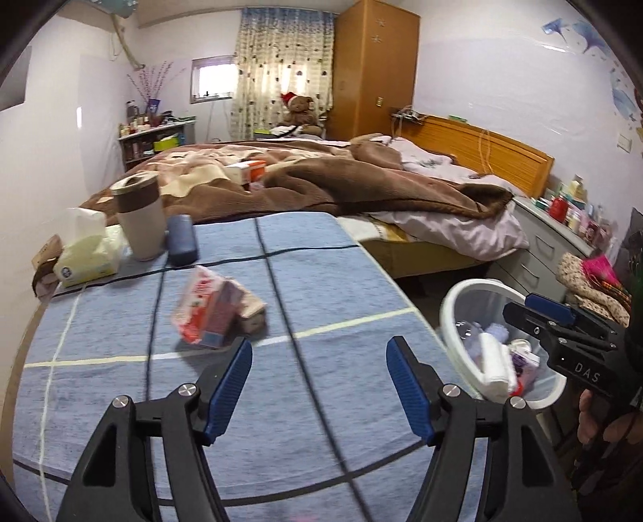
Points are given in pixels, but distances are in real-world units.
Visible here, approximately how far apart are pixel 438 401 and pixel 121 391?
266 millimetres

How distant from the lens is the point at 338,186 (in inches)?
27.87

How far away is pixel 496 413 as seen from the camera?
0.060m

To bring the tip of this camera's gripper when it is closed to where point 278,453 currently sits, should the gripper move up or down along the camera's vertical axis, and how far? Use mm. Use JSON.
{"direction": "down", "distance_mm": 105}

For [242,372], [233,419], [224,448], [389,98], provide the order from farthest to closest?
1. [389,98]
2. [233,419]
3. [224,448]
4. [242,372]

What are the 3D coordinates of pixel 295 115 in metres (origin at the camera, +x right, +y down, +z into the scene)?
(-0.227, -1.650, 2.143)

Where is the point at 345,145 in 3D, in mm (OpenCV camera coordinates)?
(192, -926, 1560)

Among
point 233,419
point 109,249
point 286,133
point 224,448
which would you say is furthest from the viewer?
point 286,133

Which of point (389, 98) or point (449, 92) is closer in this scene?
point (449, 92)

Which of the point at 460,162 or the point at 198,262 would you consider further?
the point at 460,162

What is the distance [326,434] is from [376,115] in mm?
2203

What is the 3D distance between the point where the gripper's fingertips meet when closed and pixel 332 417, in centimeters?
10.3

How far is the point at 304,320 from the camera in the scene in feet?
0.889

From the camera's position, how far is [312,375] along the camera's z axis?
220 mm

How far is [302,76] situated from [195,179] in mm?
2182

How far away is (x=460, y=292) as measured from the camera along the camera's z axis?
0.322m

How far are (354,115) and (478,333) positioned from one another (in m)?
2.059

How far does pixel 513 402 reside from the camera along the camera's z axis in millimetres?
59

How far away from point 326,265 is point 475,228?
67.2 centimetres

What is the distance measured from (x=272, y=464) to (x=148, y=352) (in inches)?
6.77

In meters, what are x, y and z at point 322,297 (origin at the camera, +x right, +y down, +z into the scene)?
(0.006, 0.026, 0.303)

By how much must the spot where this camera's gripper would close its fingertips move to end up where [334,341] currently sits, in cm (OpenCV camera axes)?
(1.7, 3.2, 12.1)

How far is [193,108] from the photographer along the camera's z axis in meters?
1.865

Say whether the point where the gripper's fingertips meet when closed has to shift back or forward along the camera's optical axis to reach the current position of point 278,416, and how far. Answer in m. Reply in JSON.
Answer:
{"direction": "forward", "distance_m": 0.053}

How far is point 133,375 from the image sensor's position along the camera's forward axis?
0.610 ft

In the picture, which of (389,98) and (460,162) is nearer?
(460,162)

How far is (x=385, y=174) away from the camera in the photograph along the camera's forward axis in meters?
0.698
